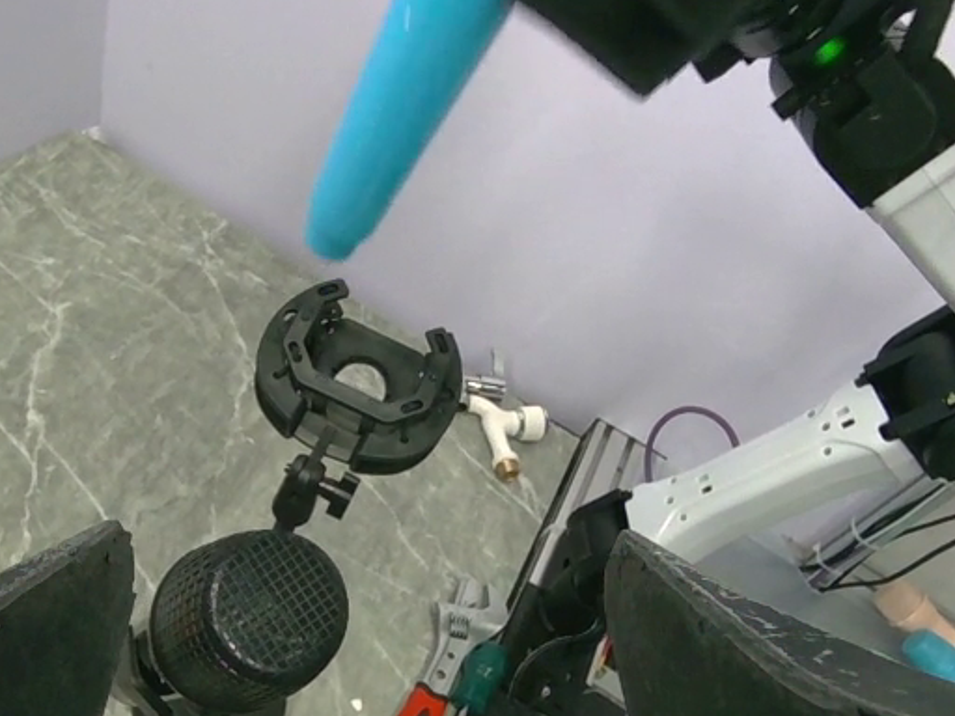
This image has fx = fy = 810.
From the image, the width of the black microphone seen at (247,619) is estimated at 2.0 inches.
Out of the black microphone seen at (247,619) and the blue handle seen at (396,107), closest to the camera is the black microphone.
